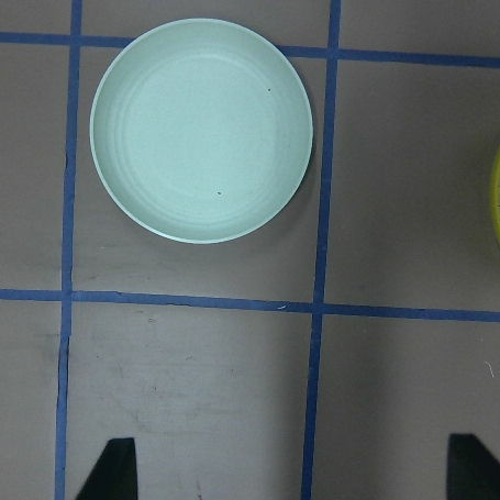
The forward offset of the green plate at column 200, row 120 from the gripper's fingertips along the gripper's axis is 33 cm.
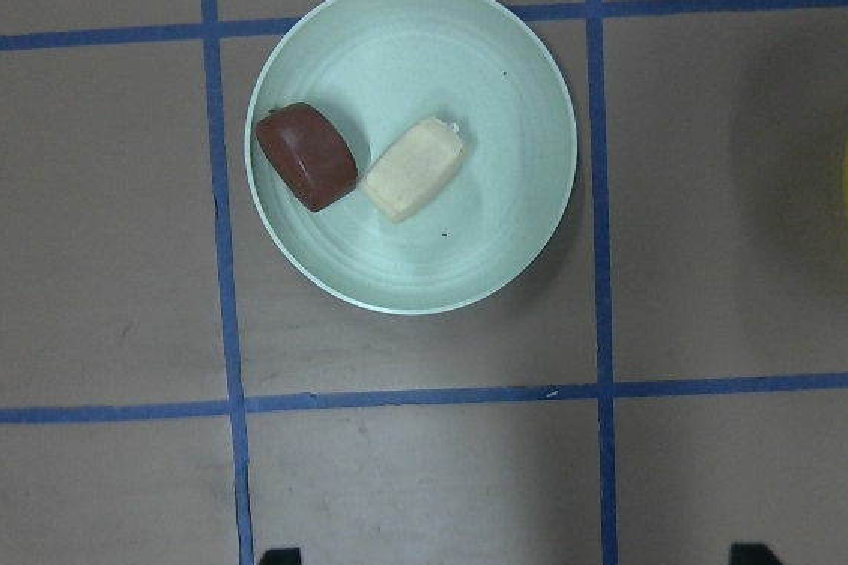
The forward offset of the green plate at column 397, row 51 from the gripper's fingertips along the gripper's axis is 29 cm.
